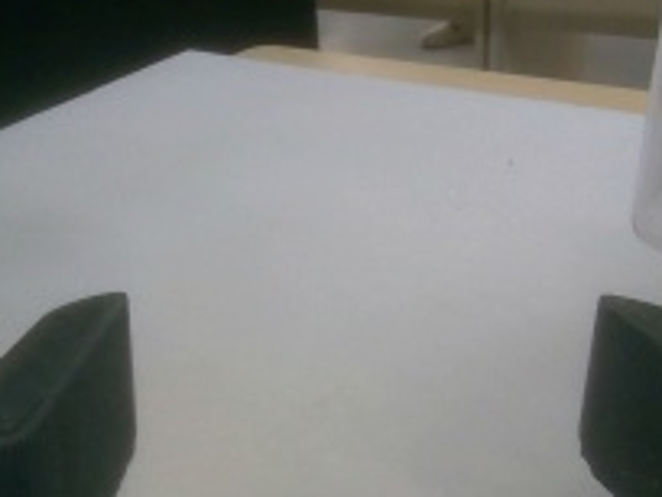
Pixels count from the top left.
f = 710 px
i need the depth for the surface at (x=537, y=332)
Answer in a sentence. The camera's distance to the surface at (x=537, y=332) comes out to 294 millimetres.
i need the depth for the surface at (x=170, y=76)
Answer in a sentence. The camera's distance to the surface at (x=170, y=76) comes out to 633 millimetres.
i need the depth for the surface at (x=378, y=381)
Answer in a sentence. The camera's distance to the surface at (x=378, y=381) comes out to 278 millimetres.
